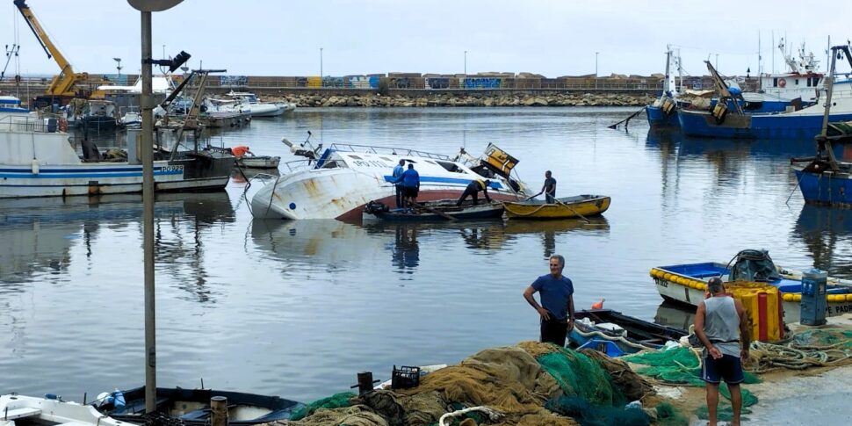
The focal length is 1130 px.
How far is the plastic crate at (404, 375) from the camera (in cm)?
1069.5
